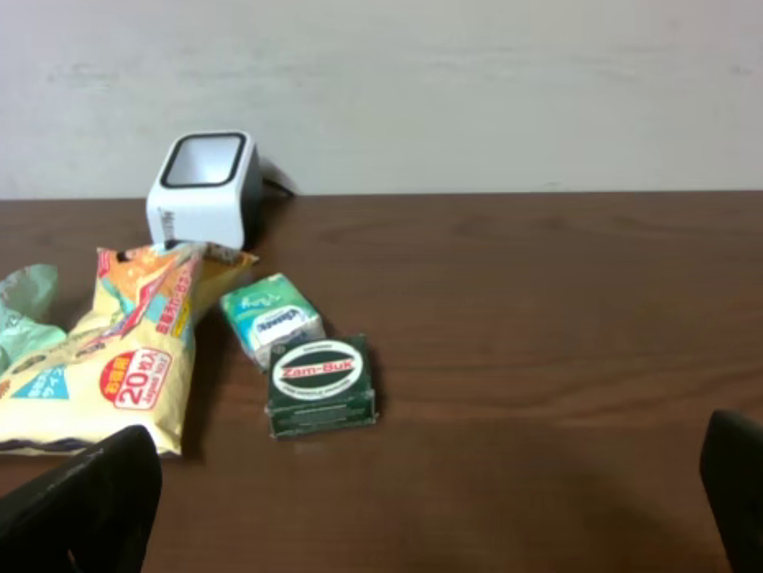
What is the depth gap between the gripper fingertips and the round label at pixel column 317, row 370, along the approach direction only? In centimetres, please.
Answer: 20.1 cm
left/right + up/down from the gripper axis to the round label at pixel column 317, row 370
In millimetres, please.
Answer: Left by 64 mm, then down by 117 mm
